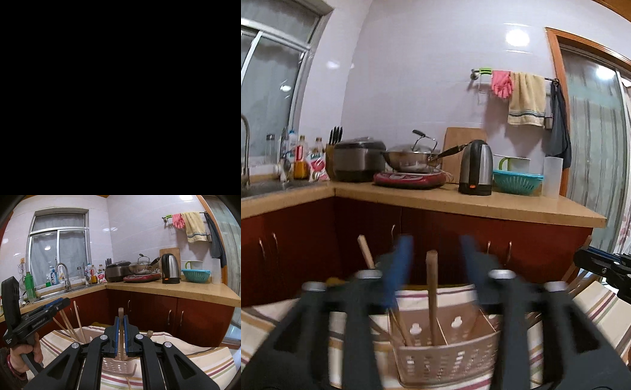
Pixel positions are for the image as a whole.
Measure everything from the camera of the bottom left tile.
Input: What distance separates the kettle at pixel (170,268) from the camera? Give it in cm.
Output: Roughly 57.1 centimetres.
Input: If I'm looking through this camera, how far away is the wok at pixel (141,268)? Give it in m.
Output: Roughly 0.830 metres.
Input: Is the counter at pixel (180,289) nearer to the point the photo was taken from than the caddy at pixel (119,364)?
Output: No.
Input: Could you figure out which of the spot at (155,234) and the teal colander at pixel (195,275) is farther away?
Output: The spot at (155,234).
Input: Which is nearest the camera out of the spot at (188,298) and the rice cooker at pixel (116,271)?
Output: The spot at (188,298).
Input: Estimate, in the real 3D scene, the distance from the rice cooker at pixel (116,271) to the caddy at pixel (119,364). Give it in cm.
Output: Roughly 94.5 centimetres.
